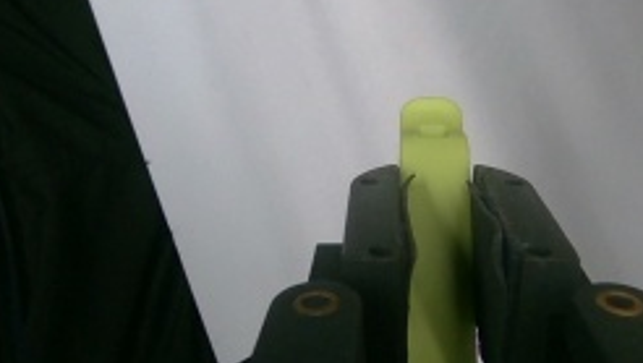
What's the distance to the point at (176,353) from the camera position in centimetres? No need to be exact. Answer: 32 centimeters.
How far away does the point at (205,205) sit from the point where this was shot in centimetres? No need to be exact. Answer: 28 centimeters.
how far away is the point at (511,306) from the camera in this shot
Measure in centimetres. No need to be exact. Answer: 7 centimeters.
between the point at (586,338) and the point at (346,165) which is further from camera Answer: The point at (346,165).
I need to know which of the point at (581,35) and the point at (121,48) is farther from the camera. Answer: The point at (121,48).
